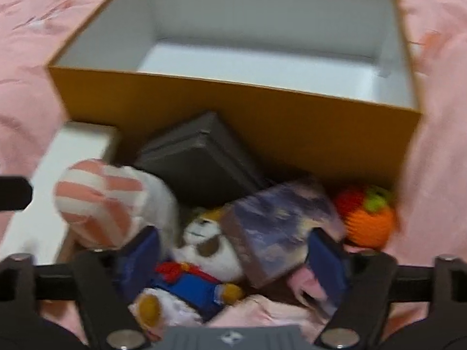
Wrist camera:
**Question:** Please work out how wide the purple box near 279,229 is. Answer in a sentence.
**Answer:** Edge to edge, the purple box near 279,229 spans 6.6 centimeters.

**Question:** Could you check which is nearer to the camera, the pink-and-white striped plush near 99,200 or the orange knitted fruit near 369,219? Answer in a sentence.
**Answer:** Of the pink-and-white striped plush near 99,200 and the orange knitted fruit near 369,219, the shallower in depth is the pink-and-white striped plush.

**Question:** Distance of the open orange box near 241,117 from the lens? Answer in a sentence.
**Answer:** The open orange box near 241,117 appears at a camera distance of 28.5 centimeters.

